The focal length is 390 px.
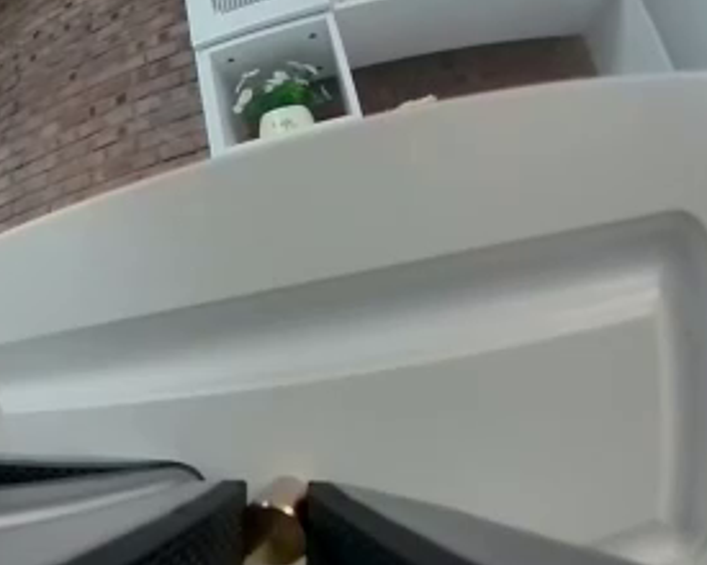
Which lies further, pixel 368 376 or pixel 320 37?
pixel 320 37

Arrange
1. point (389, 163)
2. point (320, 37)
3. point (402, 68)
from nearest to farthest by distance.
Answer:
point (389, 163) → point (320, 37) → point (402, 68)

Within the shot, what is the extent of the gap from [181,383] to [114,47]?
1422 millimetres

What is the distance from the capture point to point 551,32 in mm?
922

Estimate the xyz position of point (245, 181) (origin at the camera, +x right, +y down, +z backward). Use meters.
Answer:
(-0.031, -0.030, -0.110)

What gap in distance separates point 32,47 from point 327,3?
1.238 meters

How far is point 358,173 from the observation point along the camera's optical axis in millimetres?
110

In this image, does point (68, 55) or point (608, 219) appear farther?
point (68, 55)

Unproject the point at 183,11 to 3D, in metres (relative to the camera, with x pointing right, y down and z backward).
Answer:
(-0.510, -0.887, -1.024)

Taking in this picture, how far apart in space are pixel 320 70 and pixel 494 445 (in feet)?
3.022

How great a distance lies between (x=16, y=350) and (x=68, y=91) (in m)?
1.402

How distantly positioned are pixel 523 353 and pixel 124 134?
1.259 meters

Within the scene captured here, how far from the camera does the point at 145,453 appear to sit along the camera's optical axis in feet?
0.363

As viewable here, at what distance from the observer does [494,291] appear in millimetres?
114

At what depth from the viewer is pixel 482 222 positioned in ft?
0.362

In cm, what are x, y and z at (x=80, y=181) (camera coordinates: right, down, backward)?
(-84.2, -33.0, -100.9)

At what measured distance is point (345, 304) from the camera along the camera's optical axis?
4.43 inches

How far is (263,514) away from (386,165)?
10.2 cm

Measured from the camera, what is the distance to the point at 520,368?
0.368 feet

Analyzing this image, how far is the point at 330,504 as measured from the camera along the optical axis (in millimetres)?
85

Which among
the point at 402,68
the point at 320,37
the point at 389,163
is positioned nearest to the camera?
the point at 389,163

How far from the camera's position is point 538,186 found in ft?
0.363

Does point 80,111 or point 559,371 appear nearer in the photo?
point 559,371
